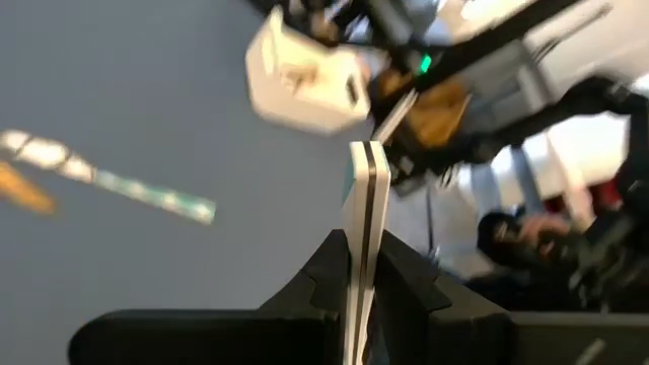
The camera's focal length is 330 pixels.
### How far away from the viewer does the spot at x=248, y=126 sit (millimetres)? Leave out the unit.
472

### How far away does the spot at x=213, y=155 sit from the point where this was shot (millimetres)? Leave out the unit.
410

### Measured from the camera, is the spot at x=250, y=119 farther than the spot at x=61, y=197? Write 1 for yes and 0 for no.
1

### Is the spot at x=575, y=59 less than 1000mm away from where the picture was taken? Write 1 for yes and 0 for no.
0

